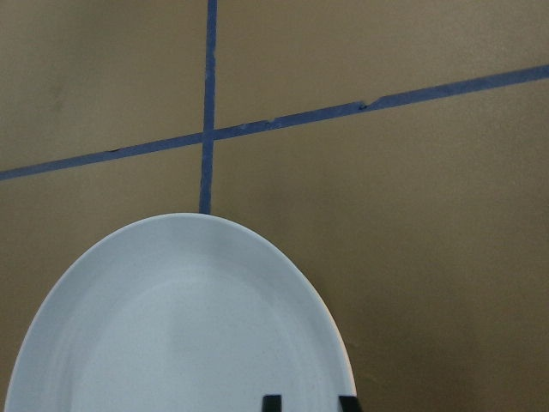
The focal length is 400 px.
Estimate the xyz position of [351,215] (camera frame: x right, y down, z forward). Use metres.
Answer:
(0.051, 0.008, 0.268)

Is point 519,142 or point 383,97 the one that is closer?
point 519,142

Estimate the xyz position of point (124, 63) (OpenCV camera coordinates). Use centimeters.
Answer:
(-14.9, -14.0, 39.3)

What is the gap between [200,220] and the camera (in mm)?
254

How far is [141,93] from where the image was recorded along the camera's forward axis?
0.371m

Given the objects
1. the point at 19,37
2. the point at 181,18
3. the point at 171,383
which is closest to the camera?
the point at 171,383

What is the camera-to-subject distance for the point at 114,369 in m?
0.267

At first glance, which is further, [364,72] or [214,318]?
[364,72]

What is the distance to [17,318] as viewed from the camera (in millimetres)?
331

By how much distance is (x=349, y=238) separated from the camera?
0.264 meters

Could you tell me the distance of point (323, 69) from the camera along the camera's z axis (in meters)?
0.313

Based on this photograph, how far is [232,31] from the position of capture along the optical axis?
1.172 ft

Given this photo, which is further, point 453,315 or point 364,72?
point 364,72

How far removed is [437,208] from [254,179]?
131 mm

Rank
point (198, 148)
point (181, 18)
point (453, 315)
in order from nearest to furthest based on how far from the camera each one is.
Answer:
point (453, 315)
point (198, 148)
point (181, 18)

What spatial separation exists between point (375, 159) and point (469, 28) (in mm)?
118

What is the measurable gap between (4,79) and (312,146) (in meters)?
0.384

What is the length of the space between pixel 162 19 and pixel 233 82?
0.412 ft

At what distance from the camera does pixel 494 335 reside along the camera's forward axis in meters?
0.221

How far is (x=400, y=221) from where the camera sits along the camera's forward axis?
257mm

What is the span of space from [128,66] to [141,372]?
0.283m

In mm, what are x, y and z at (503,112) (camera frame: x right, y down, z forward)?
(149, -61, 258)

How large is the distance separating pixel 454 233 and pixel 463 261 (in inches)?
0.69
